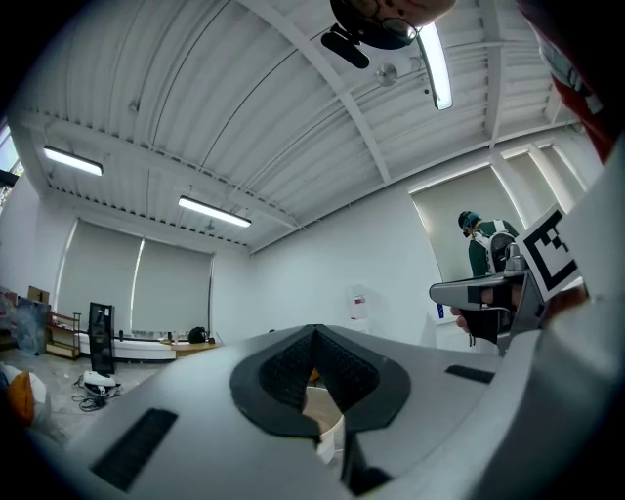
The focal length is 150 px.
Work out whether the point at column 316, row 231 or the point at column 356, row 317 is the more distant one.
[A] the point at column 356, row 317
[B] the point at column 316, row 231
B

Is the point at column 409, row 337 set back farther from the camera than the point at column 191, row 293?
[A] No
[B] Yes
A

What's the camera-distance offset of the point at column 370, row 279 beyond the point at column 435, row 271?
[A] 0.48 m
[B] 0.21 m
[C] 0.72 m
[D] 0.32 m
A

